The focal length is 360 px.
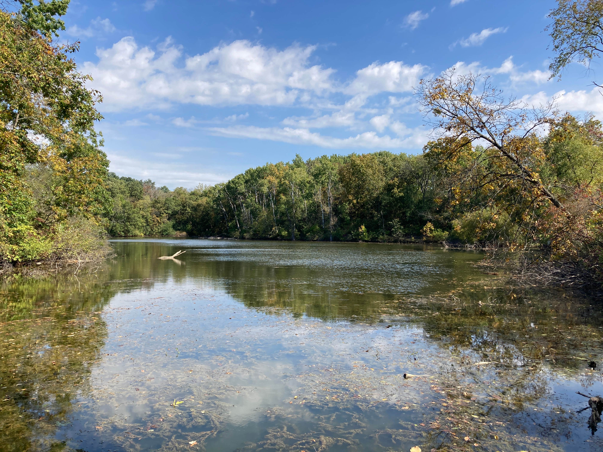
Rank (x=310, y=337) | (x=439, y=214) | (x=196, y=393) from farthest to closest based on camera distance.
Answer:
(x=439, y=214) > (x=310, y=337) > (x=196, y=393)

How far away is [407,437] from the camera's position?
481cm

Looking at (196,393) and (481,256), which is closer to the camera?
(196,393)

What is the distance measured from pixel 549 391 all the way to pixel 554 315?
659cm

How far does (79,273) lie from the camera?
2300 cm

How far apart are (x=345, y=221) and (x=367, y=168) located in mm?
11871

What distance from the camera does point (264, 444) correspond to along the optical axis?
4.73 meters

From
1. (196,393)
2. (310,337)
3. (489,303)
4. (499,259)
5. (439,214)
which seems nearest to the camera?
(196,393)

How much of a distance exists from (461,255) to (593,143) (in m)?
17.2

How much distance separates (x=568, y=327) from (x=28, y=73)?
694 inches

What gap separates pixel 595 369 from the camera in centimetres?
695

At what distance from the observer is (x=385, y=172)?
7381 cm

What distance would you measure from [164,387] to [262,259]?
28190 mm

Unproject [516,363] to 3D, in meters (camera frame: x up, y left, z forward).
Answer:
(-2.77, -4.33, 7.34)

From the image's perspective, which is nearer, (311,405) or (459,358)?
(311,405)

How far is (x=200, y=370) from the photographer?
7.24m

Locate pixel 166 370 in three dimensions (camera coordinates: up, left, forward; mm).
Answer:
(-2877, 2681, 7227)

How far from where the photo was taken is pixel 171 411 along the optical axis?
5.59 metres

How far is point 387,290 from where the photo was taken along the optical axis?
16.8 meters

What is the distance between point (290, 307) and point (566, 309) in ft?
31.0

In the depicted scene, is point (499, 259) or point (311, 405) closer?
point (311, 405)

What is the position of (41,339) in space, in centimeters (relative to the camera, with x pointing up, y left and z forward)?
(-283, 650, 909)

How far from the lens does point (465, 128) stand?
13305 mm
